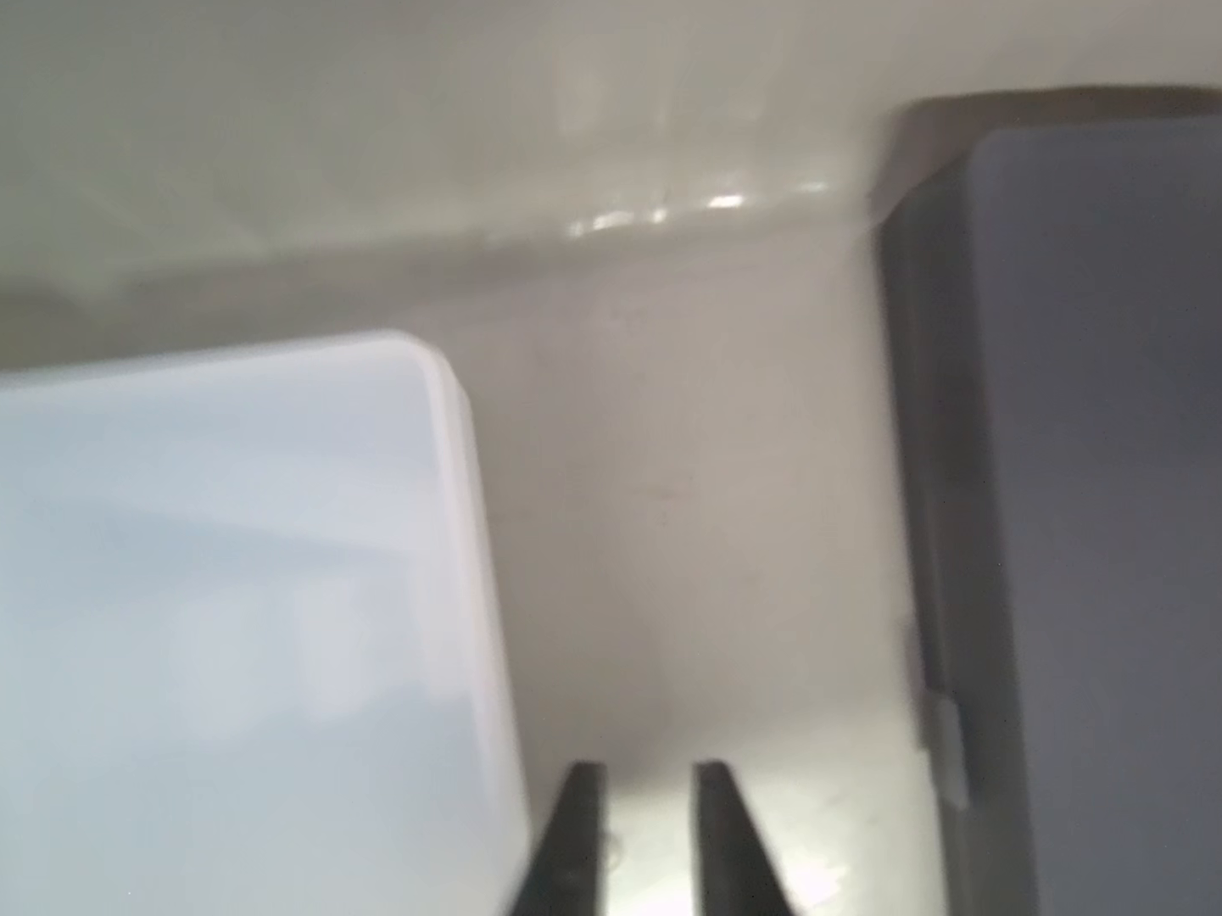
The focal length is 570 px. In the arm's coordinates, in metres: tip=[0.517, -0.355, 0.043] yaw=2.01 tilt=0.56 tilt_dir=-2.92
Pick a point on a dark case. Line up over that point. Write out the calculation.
Dark case: at (1154, 471)
Spot straight below the gripper: (641, 739)
Offset right in the picture ≈ 0.092 m
Offset up in the picture ≈ 0.044 m
Picture right, in the arm's axes = (cos(yaw), sin(yaw)) = (cos(2.01), sin(2.01)) = (-0.425, 0.905)
Picture up, in the arm's axes = (-sin(yaw), cos(yaw)) = (-0.905, -0.425)
Move = offset right × picture right + offset up × picture up = 0.092 × (-0.425, 0.905) + 0.044 × (-0.905, -0.425) = (-0.079, 0.065) m
Target = tip + move = (0.517, -0.355) + (-0.079, 0.065) = (0.438, -0.290) m
Distance to move = √((-0.079)² + 0.065²) = 0.102 m
Lined up before moving (within 0.02 m)? 0.102 ≥ 0.02, so no
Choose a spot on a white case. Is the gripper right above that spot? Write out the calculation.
White case: at (169, 605)
Spot straight below the gripper: (641, 739)
Offset right in the picture ≈ -0.074 m
Offset up in the picture ≈ 0.026 m
Picture right, in the arm's axes = (cos(yaw), sin(yaw)) = (cos(2.01), sin(2.01)) = (-0.425, 0.905)
Picture up, in the arm's axes = (-sin(yaw), cos(yaw)) = (-0.905, -0.425)
Move = offset right × picture right + offset up × picture up = -0.074 × (-0.425, 0.905) + 0.026 × (-0.905, -0.425) = (0.008, -0.078) m
Target = tip + move = (0.517, -0.355) + (0.008, -0.078) = (0.525, -0.433) m
Distance to move = √(0.008² + (-0.078)²) = 0.078 m
Lined up (within 0.02 m)? 0.078 ≥ 0.02, so no
